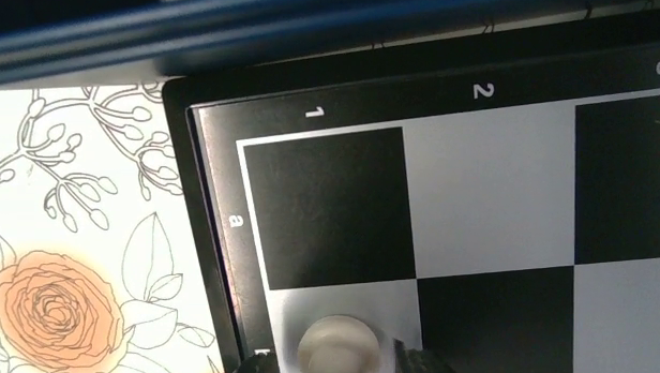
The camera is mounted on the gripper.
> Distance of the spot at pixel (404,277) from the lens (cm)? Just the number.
9.5
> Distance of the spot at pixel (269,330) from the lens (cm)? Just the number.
10.1
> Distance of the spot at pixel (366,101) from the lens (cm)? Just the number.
8.8
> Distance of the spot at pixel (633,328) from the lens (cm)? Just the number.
9.2
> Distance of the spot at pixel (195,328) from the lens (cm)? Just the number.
12.3
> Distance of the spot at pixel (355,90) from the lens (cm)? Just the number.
8.8
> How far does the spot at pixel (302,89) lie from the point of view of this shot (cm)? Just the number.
8.8
